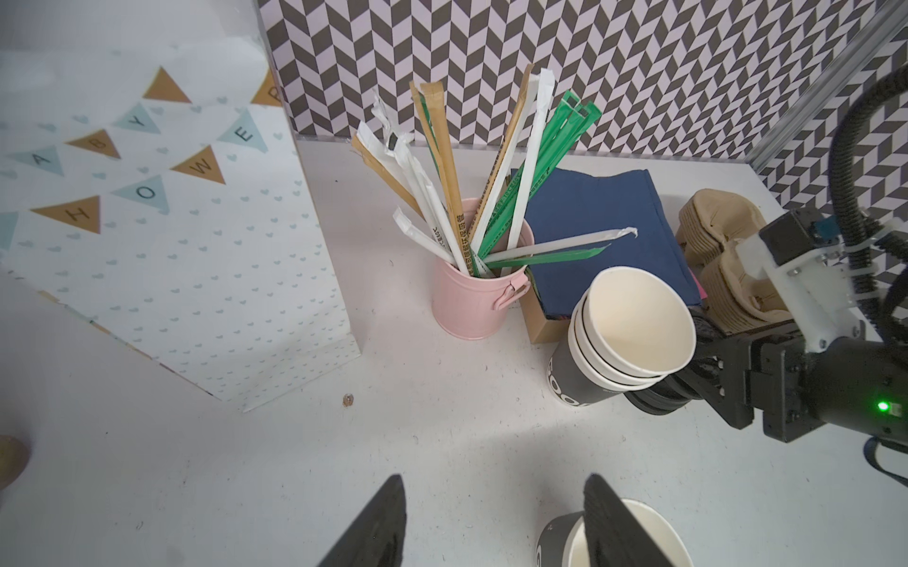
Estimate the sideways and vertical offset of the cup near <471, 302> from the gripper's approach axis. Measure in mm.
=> Left: 9 millimeters, then down: 47 millimeters.
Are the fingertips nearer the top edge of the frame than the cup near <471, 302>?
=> No.
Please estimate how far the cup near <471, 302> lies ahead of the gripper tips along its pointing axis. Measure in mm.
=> Approx. 209 millimeters.
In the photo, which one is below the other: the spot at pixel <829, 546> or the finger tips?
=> The spot at pixel <829, 546>.
